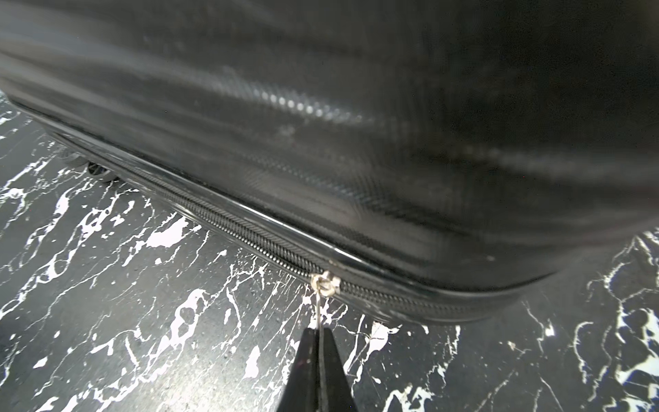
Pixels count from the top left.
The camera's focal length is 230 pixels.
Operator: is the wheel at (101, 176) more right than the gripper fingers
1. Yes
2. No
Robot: 2
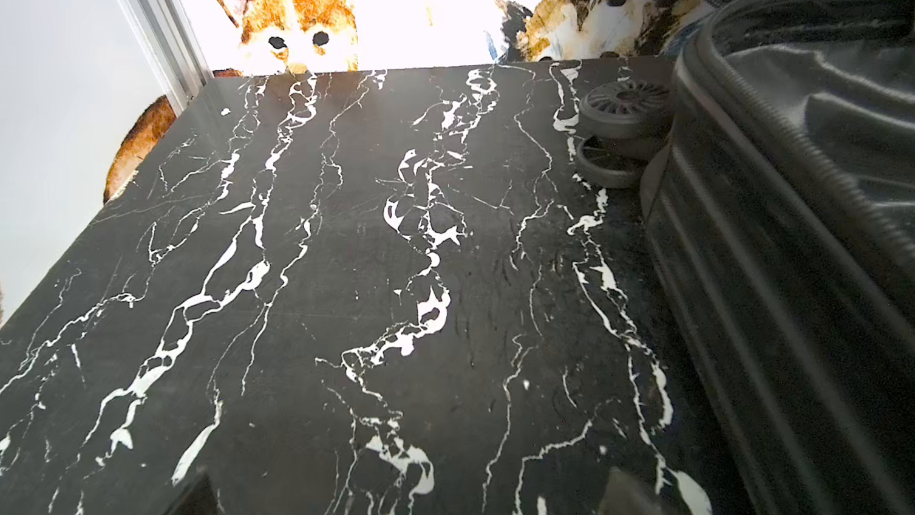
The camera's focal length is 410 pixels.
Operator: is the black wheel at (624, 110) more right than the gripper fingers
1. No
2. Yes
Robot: 2
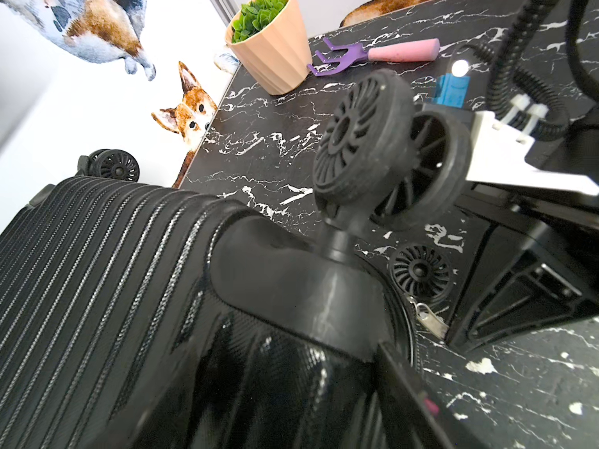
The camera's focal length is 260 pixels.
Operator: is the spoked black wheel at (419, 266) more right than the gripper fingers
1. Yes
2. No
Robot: 1
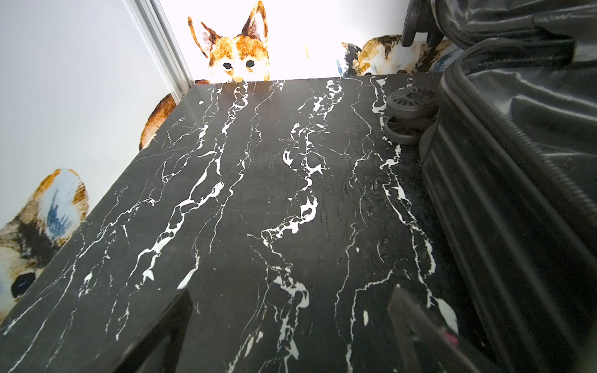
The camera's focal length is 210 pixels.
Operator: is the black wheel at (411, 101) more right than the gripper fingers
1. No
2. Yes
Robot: 2
